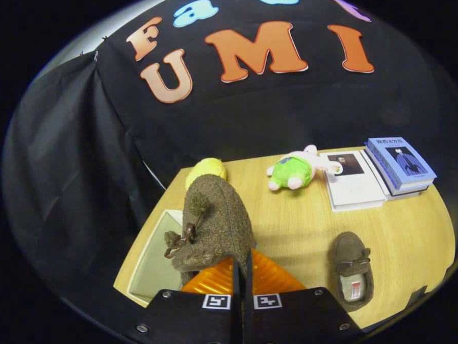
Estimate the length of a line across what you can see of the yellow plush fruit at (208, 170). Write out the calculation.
Actual size ≈ 14.8 cm
Opposite edges: (186, 176), (224, 166)
Apparent size = √((224 − 186)² + (176 − 166)²) = 39 px
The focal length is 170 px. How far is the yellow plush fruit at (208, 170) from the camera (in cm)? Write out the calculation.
Distance = focal length × actual size / apparent size = 170 × 14.8 / 39 = 64.5 cm
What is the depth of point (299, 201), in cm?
48.6
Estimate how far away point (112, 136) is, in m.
0.739
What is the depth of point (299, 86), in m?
0.548
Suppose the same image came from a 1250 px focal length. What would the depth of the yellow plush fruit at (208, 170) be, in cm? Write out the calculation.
Distance = focal length × actual size / apparent size = 1250 × 14.8 / 39 = 474.4 cm
